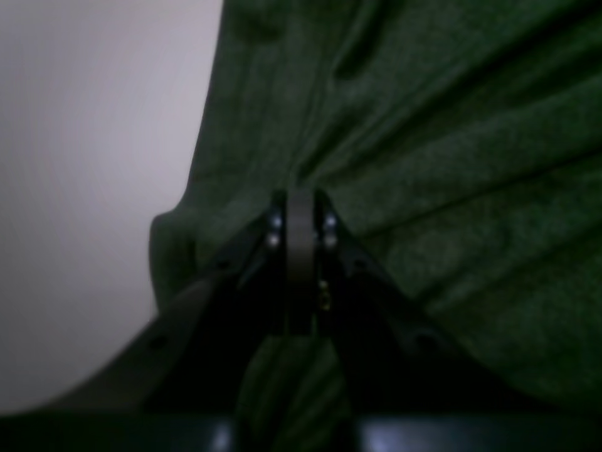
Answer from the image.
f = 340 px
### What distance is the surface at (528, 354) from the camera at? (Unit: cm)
I'd estimate 12.5 cm.

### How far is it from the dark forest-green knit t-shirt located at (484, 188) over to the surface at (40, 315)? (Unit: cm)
About 26.4 cm.

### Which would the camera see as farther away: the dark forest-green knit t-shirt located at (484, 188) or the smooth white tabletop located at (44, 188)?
The smooth white tabletop lies farther out.

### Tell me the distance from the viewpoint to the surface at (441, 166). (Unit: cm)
13.2 cm.

